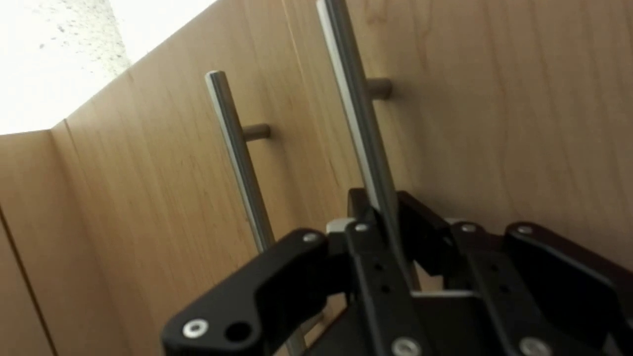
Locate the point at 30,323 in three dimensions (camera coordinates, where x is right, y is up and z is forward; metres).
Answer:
(-0.317, -0.159, 0.399)

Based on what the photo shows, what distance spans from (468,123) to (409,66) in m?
0.04

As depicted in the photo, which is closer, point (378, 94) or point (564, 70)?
point (564, 70)

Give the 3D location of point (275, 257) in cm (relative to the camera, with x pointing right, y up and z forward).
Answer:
(-1.3, -2.4, 10.9)

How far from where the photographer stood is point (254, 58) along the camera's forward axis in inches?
8.77

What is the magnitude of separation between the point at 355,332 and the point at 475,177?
10.7 centimetres

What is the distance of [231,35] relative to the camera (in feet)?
0.76

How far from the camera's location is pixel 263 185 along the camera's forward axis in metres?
0.24

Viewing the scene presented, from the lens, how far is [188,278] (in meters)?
0.34

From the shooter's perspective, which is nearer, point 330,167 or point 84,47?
point 330,167

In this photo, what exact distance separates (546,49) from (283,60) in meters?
0.13

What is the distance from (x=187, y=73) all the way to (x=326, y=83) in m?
0.12

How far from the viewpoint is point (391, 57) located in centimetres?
17.4

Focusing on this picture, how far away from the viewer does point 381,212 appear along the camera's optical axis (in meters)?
0.15

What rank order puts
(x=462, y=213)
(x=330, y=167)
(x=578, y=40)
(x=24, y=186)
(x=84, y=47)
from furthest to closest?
(x=84, y=47)
(x=24, y=186)
(x=330, y=167)
(x=462, y=213)
(x=578, y=40)

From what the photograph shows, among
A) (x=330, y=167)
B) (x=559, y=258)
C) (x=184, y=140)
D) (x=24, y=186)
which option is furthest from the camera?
(x=24, y=186)

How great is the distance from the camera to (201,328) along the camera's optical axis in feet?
0.27

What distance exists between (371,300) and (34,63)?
3.032 ft

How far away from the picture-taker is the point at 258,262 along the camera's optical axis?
0.351ft

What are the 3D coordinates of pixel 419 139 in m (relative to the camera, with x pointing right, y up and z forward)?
(0.048, 0.019, 0.175)

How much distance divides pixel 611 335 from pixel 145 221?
365mm

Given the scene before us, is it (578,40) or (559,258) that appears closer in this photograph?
(559,258)

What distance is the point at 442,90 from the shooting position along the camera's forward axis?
163 millimetres
